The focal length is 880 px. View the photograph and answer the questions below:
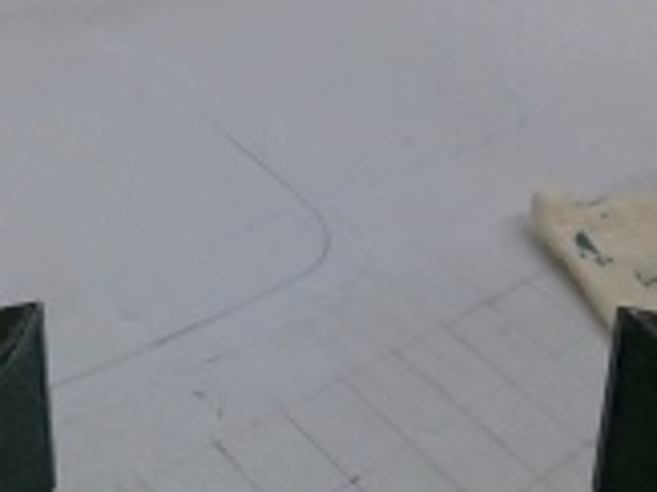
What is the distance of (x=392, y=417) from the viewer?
0.21 m

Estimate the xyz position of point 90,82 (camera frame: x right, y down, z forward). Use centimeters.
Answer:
(-8.3, -5.6, 30.2)

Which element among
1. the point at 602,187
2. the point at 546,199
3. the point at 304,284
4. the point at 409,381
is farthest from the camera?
the point at 602,187

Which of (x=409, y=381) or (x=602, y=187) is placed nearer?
(x=409, y=381)

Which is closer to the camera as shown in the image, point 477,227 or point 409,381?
point 409,381

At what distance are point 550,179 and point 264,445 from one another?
0.559ft

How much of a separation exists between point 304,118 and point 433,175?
1.97 inches

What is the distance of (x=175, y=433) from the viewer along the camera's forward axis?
189 mm

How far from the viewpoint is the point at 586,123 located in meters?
0.36

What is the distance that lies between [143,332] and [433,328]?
0.08 metres

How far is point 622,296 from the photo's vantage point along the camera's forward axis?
0.884 ft

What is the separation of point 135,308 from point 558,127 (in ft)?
0.67

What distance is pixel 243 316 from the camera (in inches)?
8.82

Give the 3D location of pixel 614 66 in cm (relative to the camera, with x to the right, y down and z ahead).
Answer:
(12.7, -8.0, 41.7)

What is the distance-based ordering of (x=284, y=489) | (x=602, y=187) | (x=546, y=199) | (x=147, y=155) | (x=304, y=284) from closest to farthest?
(x=284, y=489)
(x=304, y=284)
(x=147, y=155)
(x=546, y=199)
(x=602, y=187)

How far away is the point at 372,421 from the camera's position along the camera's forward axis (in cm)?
20.6

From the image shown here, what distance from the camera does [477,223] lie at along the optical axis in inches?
11.25

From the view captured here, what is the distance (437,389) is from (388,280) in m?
0.04

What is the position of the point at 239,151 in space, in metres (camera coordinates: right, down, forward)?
(-0.030, -0.030, 0.287)

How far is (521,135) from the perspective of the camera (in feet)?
1.12

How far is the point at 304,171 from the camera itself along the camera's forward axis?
0.942 ft

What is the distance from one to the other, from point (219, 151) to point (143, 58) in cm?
6.4

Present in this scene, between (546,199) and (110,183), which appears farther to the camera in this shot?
(546,199)
